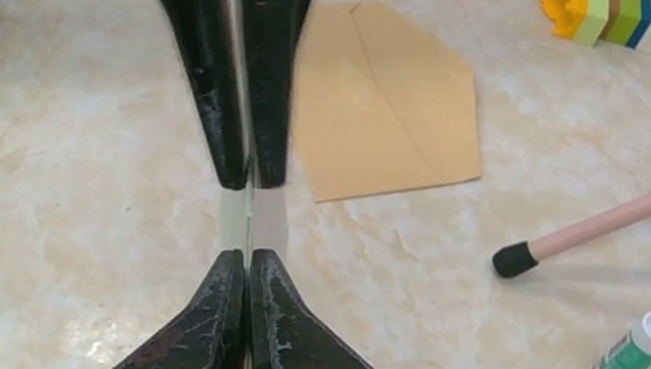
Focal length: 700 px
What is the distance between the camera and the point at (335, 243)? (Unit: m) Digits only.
0.469

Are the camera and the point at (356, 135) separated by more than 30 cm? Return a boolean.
true

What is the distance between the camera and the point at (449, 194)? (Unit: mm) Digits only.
512

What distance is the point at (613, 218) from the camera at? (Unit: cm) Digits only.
43.6

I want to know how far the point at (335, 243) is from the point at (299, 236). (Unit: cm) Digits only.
2.5

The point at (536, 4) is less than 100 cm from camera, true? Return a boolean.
true

